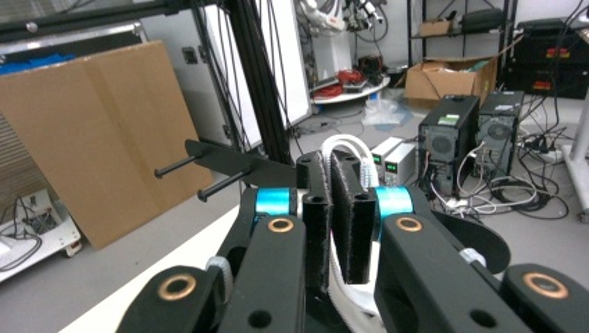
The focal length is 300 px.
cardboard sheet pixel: (97,131)
